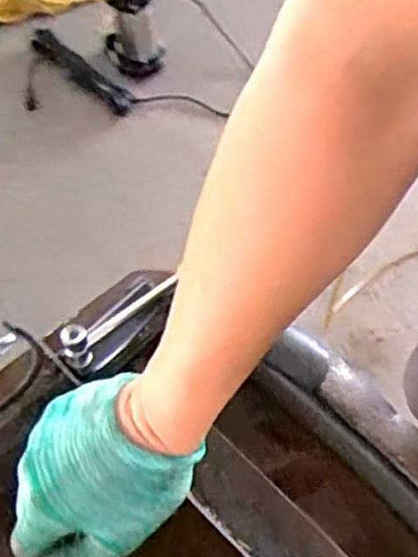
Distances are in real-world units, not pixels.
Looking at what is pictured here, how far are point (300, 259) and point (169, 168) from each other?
1393mm

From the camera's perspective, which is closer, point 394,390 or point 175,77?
point 394,390

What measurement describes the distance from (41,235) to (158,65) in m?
0.480

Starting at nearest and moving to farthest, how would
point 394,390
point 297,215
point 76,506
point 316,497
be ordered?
1. point 297,215
2. point 76,506
3. point 316,497
4. point 394,390

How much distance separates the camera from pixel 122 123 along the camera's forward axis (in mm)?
1639

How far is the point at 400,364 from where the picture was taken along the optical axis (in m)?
1.358

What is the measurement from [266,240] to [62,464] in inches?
7.27

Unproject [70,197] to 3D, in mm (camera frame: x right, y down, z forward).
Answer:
(-313, -182, 1633)

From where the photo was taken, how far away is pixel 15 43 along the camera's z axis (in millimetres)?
1734

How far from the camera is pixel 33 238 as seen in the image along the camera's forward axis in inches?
65.99

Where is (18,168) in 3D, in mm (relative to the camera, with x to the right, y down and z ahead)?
(-410, -235, 1566)

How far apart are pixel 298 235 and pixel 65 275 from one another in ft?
4.957

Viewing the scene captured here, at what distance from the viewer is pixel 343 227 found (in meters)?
0.319

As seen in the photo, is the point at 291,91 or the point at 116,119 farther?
the point at 116,119

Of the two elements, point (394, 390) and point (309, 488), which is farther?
point (394, 390)

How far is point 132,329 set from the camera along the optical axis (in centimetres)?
50.6

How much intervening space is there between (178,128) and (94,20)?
347 mm

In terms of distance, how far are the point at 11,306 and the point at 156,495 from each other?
142.8 centimetres

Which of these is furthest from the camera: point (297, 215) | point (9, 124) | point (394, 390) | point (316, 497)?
point (9, 124)

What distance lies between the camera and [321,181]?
0.300 m

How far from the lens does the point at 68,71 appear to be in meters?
1.697

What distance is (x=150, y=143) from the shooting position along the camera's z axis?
1660mm

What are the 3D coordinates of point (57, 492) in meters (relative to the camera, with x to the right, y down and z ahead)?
(-0.085, 0.121, 0.384)
